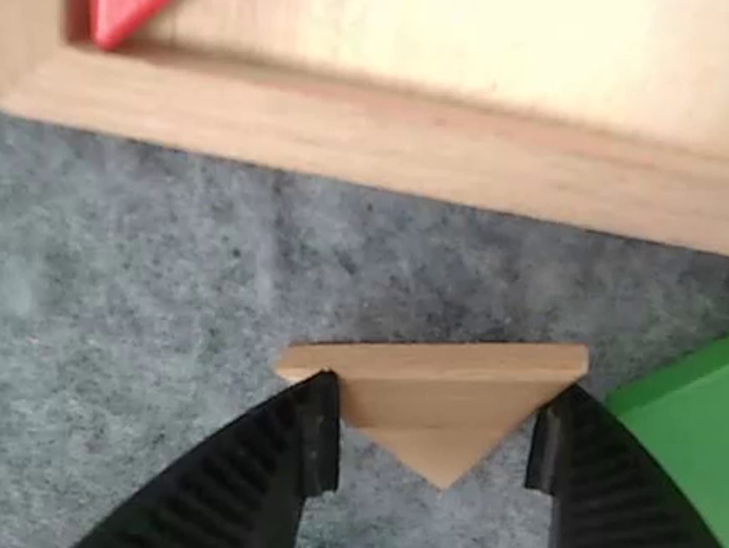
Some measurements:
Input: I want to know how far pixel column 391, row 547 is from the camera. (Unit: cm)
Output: ~14.3 centimeters.
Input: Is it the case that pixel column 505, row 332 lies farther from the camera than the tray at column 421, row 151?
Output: Yes.
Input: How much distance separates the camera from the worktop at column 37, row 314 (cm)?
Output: ~12.2 centimeters.
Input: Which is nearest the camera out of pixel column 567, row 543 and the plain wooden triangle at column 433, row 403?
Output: Pixel column 567, row 543.
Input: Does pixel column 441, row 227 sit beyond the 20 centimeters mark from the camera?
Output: No.
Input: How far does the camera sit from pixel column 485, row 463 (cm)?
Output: ~13.1 centimeters.
